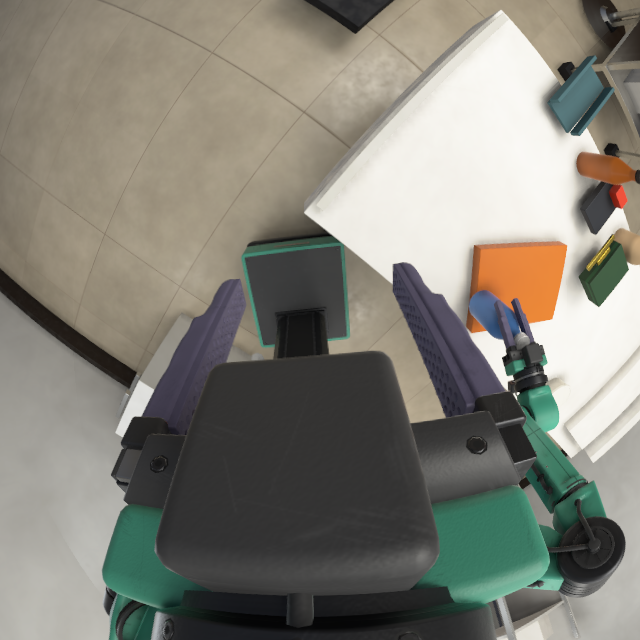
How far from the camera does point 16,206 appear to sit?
3.700 feet

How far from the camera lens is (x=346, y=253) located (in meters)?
1.424

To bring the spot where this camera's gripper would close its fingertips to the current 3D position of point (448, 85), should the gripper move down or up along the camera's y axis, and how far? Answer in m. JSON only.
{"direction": "up", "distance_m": 0.452}

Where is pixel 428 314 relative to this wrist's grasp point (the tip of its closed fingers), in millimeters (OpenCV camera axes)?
(43, 17, -51)

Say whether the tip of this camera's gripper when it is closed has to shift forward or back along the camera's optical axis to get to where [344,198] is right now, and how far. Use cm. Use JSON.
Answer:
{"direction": "forward", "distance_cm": 42.5}

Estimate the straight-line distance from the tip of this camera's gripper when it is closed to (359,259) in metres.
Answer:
1.314

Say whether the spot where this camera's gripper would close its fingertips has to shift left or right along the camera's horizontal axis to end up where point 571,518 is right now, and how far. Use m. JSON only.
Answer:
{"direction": "right", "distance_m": 0.312}

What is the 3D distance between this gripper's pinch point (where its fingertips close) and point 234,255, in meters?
1.326

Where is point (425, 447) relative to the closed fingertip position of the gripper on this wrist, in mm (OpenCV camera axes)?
(22, 45, -111)

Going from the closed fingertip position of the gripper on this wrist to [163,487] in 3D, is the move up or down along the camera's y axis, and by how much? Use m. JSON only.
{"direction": "down", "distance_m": 0.054}

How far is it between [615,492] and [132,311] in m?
4.274

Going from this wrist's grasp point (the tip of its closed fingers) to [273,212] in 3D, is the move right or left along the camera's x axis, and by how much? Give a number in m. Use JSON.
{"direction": "left", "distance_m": 0.202}

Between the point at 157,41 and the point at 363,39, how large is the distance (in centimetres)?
89.7

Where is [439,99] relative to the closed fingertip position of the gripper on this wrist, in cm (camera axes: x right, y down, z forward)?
(24.0, -42.1, 32.2)

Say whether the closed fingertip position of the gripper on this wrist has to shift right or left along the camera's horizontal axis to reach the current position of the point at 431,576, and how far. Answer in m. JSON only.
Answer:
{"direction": "right", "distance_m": 0.018}

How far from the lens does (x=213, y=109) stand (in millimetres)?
1065

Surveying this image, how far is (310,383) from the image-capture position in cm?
4.5

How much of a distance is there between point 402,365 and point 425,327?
5.681 feet

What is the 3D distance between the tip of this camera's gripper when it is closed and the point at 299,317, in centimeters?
108.5

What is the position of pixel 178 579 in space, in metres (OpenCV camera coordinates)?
(-0.023, 0.043, 0.036)
